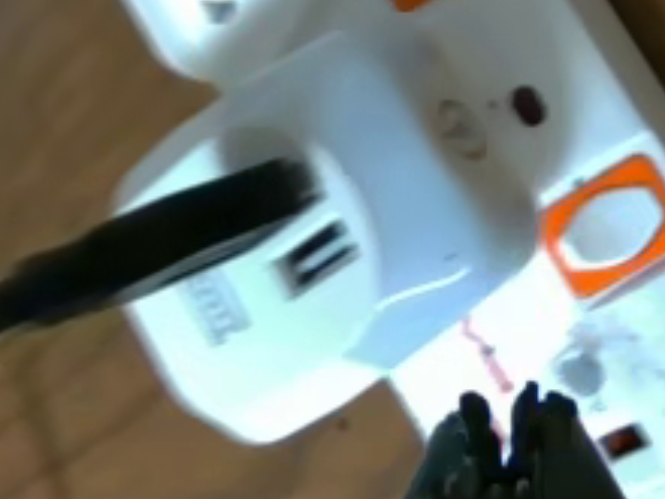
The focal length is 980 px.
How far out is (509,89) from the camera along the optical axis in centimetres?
15.3

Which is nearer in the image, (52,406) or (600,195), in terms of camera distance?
(600,195)

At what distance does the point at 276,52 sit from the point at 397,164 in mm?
51

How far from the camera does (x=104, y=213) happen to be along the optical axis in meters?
0.252

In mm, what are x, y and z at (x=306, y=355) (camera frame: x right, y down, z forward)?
(-3, 15, 148)

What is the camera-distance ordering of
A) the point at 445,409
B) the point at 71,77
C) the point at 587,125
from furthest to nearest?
the point at 71,77 > the point at 445,409 > the point at 587,125

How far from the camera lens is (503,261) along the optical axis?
0.138m

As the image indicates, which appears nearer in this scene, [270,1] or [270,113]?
[270,113]

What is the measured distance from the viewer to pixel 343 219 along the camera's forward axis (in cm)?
13.5

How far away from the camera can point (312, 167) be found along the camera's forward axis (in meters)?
0.135

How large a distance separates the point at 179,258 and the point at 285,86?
0.029m

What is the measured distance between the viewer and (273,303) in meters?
0.148

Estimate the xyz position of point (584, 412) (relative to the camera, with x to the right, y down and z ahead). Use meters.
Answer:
(0.042, 0.027, 0.161)

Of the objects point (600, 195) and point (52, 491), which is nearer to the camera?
point (600, 195)

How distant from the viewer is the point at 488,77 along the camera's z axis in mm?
154

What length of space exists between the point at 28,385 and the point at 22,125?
7.4 cm

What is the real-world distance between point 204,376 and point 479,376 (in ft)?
0.150

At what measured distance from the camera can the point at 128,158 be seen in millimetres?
242

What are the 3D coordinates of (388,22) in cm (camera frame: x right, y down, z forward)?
(0.9, -3.7, 15.9)

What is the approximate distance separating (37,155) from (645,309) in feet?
0.550

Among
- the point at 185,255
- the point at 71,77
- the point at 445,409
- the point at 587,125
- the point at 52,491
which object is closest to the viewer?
the point at 185,255

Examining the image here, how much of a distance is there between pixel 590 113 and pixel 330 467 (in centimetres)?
11.5

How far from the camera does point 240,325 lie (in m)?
0.154
